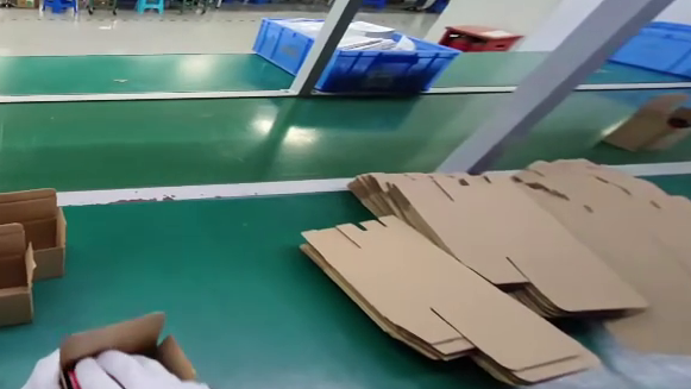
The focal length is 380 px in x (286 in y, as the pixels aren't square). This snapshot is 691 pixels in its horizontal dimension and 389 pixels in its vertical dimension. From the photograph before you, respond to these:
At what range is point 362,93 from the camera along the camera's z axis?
1.420 metres

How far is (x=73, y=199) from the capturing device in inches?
21.75

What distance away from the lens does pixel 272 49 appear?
1.424 metres

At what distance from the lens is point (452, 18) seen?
162.68 inches

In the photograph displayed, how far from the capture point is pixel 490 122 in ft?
3.080

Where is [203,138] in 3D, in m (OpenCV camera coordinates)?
(-0.310, -0.173, 1.152)

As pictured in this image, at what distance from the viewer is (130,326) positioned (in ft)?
1.090

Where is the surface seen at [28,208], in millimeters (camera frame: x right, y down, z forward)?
(-308, 54, 375)

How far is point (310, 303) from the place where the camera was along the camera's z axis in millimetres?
597

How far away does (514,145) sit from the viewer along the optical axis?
1.051 m

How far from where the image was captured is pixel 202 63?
490.8 centimetres
